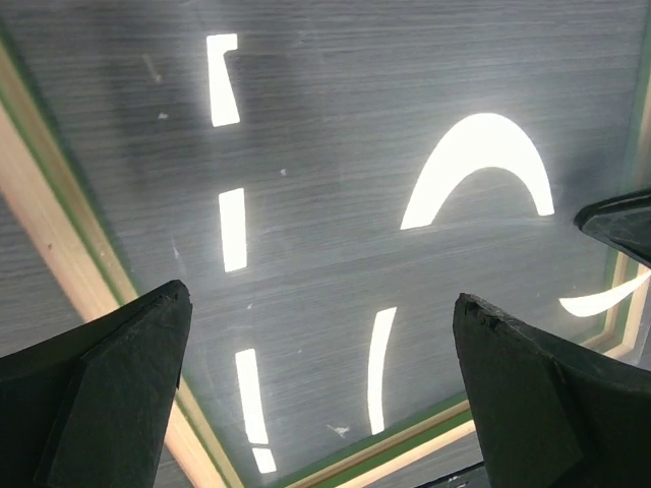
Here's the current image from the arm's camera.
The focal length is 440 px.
- less depth (the spot at 337,34 vs the spot at 345,181): The spot at 337,34.
- measured depth of the spot at 435,374: 12.1 inches.
- the spot at 619,266 or the spot at 265,207 farther away: The spot at 619,266.
